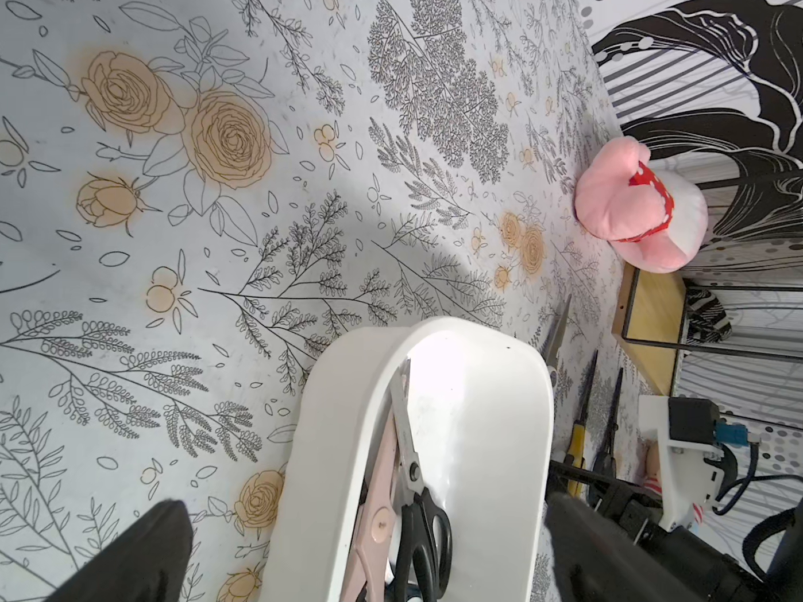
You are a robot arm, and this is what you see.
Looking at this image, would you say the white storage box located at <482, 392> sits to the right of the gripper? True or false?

True

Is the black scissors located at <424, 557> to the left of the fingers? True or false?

False

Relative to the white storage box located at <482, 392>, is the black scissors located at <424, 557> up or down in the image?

Down

